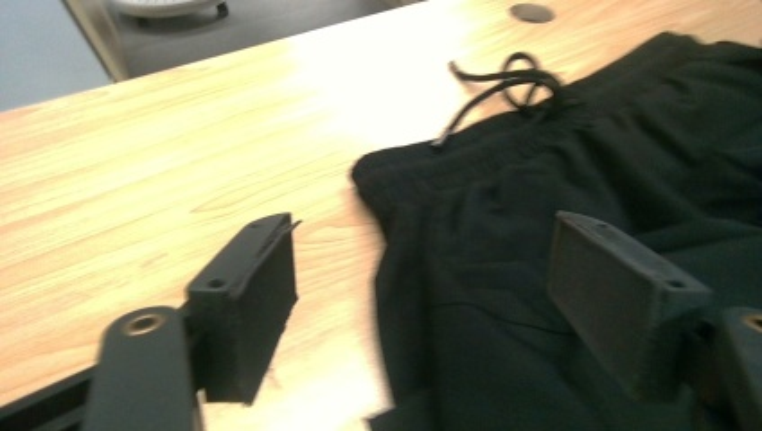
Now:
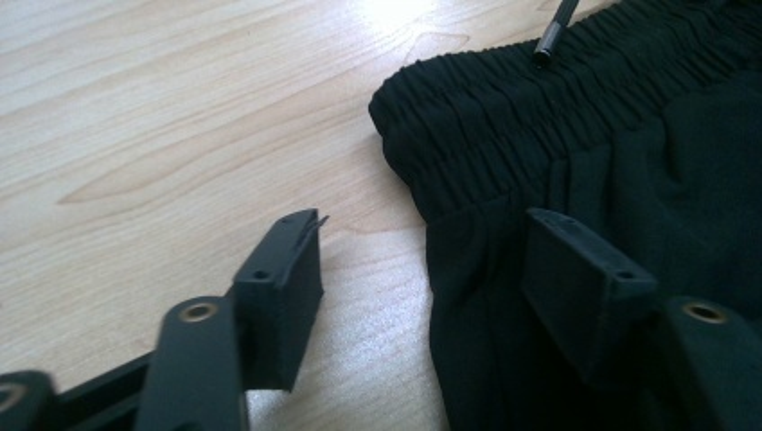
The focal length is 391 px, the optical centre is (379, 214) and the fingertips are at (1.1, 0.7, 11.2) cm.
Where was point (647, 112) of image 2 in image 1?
[489, 172]
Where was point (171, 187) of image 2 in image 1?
[245, 205]
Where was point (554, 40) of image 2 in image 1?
[444, 140]
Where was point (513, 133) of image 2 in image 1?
[421, 179]
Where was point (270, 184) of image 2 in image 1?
[294, 204]
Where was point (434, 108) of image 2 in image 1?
[379, 169]
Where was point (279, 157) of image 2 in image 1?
[299, 192]
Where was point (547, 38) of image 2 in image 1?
[441, 139]
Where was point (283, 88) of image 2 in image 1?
[301, 160]
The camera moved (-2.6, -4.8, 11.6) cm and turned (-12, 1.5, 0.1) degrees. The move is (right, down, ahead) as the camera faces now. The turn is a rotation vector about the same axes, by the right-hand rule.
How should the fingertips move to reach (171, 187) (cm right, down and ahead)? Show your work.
In image 1: (245, 205)
Lens distortion: small
Corrected for the turn = (245, 205) rotated by (12, -1.5, -0.1) degrees = (229, 121)
Disparity in y = 121 - 187 = -66 px
Pixels from centre = 121 - 214 = -93 px
Depth = (focal length · move down - pixels from centre · move ahead) / disparity = (391 · (-4.8) - (-93) · 11.6) / (-66) = (-1876.8 - (-1078.8)) / (-66) = -798 / (-66) = 12.1 cm
Right of the camera = (x - centre x) · depth / focal length = (171 - 379) · 12.1 / 391 = -6.4 cm
Down from the camera = (y - centre y) · depth / focal length = (187 - 214) · 12.1 / 391 = -0.8 cm
Offset = (right, down, depth) - fingertips = (-6.4, -0.8, 12.1) - (1.1, 0.7, 11.2) = (-7.5, -1.5, 0.9) cm
Would the fingertips close on that exact spot? no
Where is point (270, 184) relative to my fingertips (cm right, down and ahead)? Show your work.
In image 1: (294, 204)
Lens distortion: small
Corrected for the turn = (294, 204) rotated by (12, -1.5, -0.1) degrees = (281, 120)
Disparity in y = 120 - 184 = -64 px
Pixels from centre = 120 - 214 = -94 px
Depth = (focal length · move down - pixels from centre · move ahead) / disparity = (391 · (-4.8) - (-94) · 11.6) / (-64) = (-1876.8 - (-1090.4)) / (-64) = -786.4 / (-64) = 12.3 cm
Right of the camera = (x - centre x) · depth / focal length = (270 - 379) · 12.3 / 391 = -3.4 cm
Down from the camera = (y - centre y) · depth / focal length = (184 - 214) · 12.3 / 391 = -0.9 cm
Offset = (right, down, depth) - fingertips = (-3.4, -0.9, 12.3) - (1.1, 0.7, 11.2) = (-4.5, -1.6, 1.1) cm
Would the fingertips close on that exact spot? maybe
